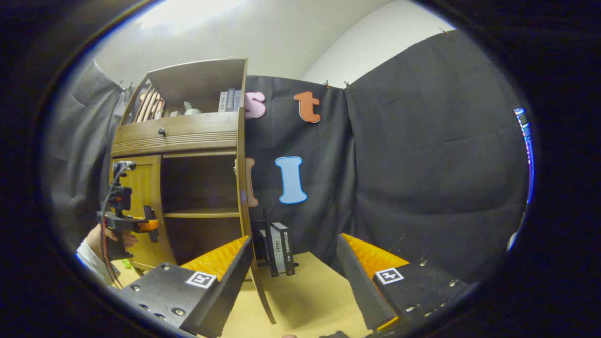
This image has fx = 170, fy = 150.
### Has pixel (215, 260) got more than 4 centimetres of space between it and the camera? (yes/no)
yes

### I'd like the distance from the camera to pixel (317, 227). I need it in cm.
It's about 86.7 centimetres away.

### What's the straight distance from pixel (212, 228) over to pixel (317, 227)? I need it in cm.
Just about 56.6 centimetres.

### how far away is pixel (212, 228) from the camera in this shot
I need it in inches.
Around 25.3 inches.

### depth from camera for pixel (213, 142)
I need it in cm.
Close to 42.3 centimetres.

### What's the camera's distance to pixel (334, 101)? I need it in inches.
The depth is 43.0 inches.

